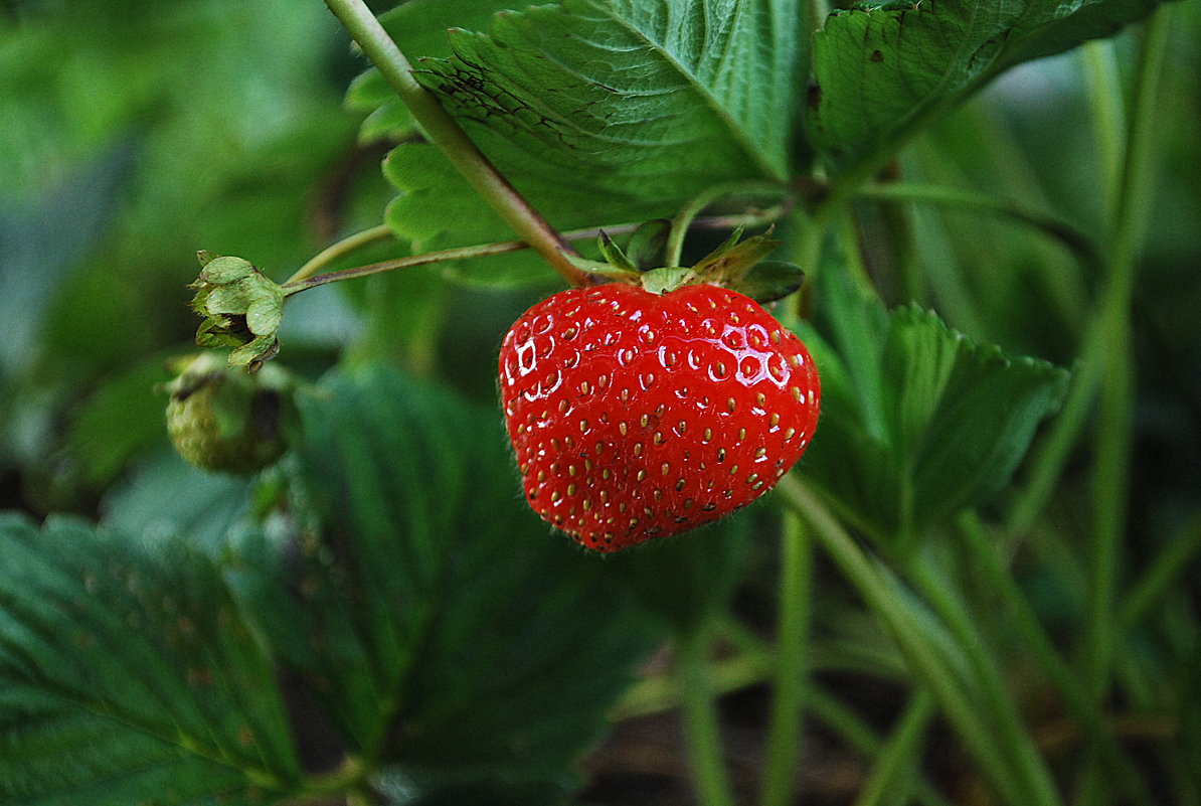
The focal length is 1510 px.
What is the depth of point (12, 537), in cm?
19.3
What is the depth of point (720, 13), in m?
0.146
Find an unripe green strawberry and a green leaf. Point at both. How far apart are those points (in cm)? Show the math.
Unripe green strawberry: pixel (230, 416), depth: about 17.4 cm
Green leaf: pixel (915, 413), depth: about 16.5 cm
Gap in the image plane: about 7.7 cm
Depth gap = 17.4 - 16.5 = 0.9 cm
Distance = sqrt(gap in the image plane^2 + depth gap^2) = sqrt(7.7^2 + 0.9^2) = 7.8 cm
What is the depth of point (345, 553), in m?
0.210
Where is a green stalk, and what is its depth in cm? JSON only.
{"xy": [474, 252], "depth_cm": 14.1}
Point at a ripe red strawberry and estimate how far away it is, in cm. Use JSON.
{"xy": [651, 409], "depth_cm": 13.7}
